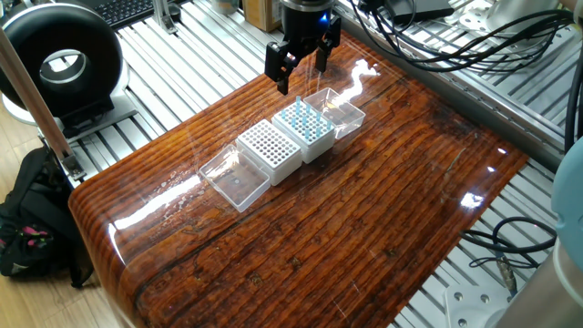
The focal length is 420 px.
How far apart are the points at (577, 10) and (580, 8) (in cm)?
0.6
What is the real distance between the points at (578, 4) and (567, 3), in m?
0.013
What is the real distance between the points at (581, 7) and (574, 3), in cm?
0.7
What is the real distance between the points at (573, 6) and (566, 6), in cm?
1.1
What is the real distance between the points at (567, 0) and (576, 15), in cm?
1.7
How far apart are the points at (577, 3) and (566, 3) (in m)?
0.013
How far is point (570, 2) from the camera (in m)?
0.357
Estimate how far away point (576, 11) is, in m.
0.360
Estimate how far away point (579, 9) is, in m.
0.353
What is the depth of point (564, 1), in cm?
36.3
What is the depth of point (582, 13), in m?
0.354
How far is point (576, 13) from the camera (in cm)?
36.3
